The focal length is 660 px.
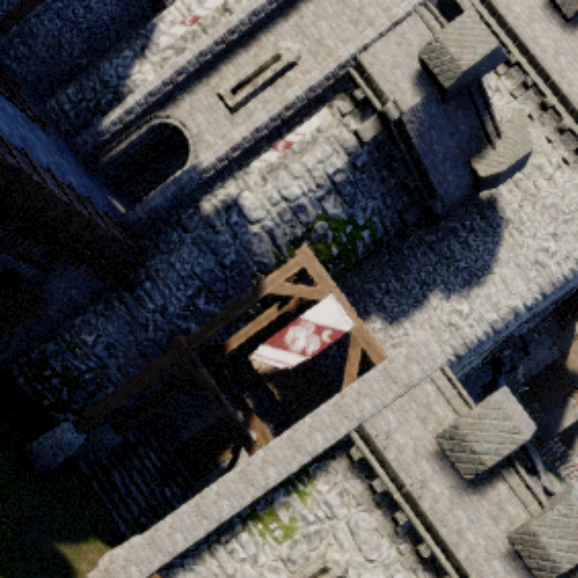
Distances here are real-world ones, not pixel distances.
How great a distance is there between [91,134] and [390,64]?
9167 millimetres

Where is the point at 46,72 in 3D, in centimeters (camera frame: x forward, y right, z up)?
(2299, -758, 651)

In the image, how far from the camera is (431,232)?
2366 centimetres

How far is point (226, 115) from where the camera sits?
2145 centimetres

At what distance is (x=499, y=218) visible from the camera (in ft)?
76.6

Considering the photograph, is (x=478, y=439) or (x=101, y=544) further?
(x=101, y=544)

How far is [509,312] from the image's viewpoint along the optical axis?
2264 centimetres

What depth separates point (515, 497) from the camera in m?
15.1

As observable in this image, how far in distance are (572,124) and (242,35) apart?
11370 mm

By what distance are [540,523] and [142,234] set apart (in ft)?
46.5

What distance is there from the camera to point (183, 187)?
814 inches

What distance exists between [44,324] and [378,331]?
35.7 feet

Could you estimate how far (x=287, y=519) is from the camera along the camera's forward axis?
1645cm

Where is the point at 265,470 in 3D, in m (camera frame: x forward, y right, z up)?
(16.36, -0.59, -4.73)

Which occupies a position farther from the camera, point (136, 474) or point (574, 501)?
point (136, 474)

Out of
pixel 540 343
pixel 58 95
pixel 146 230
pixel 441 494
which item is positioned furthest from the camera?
pixel 540 343

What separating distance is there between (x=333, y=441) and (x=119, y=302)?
27.8 feet

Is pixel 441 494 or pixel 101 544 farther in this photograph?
pixel 101 544

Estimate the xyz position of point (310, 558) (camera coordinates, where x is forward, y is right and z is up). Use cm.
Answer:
(1613, 57, -707)

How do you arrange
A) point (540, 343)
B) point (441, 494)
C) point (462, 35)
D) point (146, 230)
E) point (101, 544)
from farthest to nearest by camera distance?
point (540, 343) → point (146, 230) → point (462, 35) → point (101, 544) → point (441, 494)

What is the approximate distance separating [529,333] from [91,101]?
2982cm

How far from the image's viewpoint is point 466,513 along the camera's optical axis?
15245mm

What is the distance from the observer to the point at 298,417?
72.1ft
